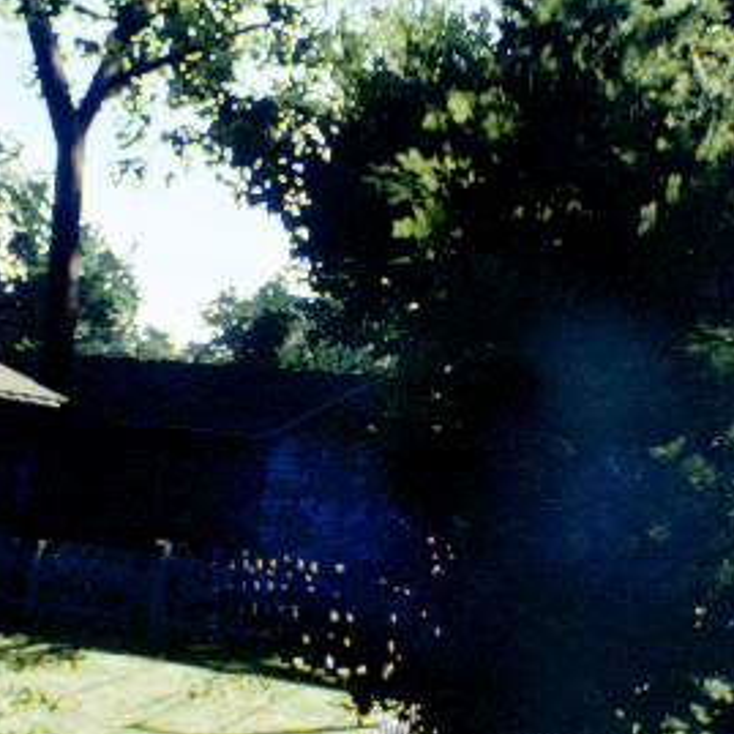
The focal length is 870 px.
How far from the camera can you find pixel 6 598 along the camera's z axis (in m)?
19.3

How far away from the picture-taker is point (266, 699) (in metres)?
13.9

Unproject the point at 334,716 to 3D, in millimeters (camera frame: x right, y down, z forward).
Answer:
(-423, 5390, 13208)

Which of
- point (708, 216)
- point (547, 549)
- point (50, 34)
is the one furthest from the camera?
point (50, 34)

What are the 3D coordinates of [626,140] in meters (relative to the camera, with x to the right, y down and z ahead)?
(1.54, -1.31, 5.03)

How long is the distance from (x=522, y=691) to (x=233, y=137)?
2208 centimetres

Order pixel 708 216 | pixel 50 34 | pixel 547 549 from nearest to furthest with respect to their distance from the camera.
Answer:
1. pixel 708 216
2. pixel 547 549
3. pixel 50 34

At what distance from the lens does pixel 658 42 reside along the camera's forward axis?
5.56 m

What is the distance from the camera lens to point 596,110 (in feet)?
17.4

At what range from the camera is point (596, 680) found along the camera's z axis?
4.35m

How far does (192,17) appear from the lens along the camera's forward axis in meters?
22.3

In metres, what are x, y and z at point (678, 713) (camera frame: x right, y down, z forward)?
(1.73, 1.91, 4.50)

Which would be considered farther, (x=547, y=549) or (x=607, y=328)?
(x=547, y=549)

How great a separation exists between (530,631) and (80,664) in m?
12.6

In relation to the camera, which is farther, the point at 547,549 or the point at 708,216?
the point at 547,549

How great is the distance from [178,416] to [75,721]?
444 inches

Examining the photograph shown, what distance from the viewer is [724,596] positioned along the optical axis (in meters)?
4.36

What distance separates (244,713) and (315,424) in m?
12.4

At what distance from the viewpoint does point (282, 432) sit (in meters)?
23.2

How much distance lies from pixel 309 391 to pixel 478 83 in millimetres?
19823

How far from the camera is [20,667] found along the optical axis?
1474 cm

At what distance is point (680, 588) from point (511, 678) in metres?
1.00
